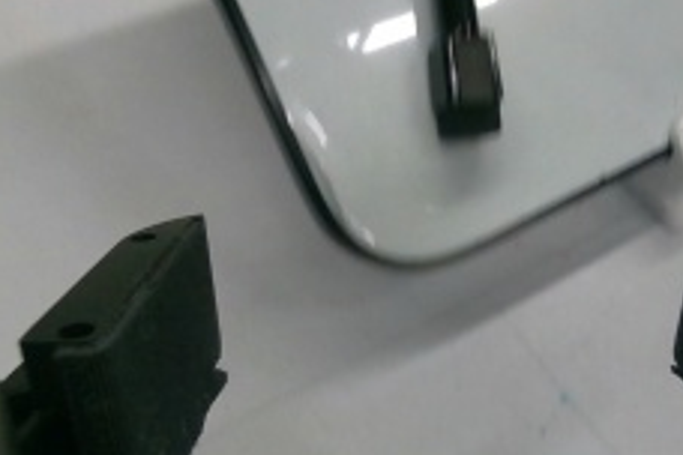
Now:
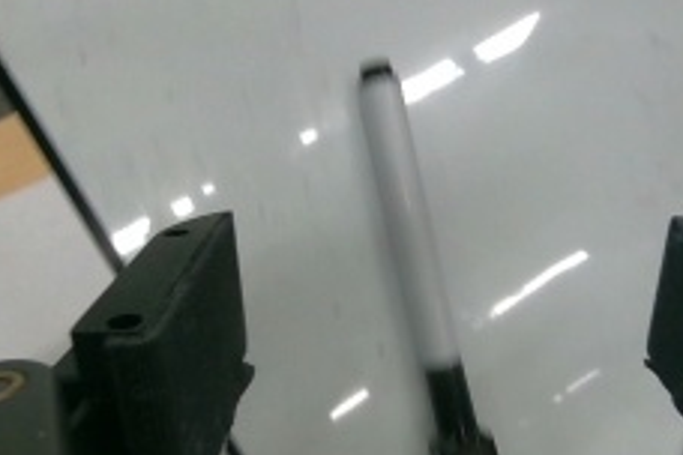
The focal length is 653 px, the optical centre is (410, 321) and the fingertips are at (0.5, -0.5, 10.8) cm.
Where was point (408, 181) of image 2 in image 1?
out of view
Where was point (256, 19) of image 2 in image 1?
out of view
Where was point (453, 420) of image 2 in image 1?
[458, 16]
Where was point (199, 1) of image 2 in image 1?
out of view
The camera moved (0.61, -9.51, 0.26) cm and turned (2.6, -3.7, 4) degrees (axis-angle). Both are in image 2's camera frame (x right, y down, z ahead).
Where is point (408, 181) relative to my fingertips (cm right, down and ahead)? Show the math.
Match in image 1: out of view, so can't triangulate
Depth: about 16.6 cm
Right of the camera = (x - centre x) * depth / focal length = (408 - 410) * 16.6 / 653 = -0.1 cm
Down from the camera = (y - centre y) * depth / focal length = (181 - 321) * 16.6 / 653 = -3.6 cm
From the fingertips = (right, down, depth) - fingertips = (-0.1, -3.6, 16.6) - (0.5, -0.5, 10.8) = (-0.6, -3.1, 5.8) cm
Between the fingers? no
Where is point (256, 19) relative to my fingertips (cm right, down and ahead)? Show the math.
Match in image 1: out of view, so can't triangulate
Depth: about 15.4 cm
Right of the camera = (x - centre x) * depth / focal length = (256 - 410) * 15.4 / 653 = -3.6 cm
Down from the camera = (y - centre y) * depth / focal length = (19 - 321) * 15.4 / 653 = -7.1 cm
From the fingertips = (right, down, depth) - fingertips = (-3.6, -7.1, 15.4) - (0.5, -0.5, 10.8) = (-4.1, -6.6, 4.6) cm
Between the fingers? no
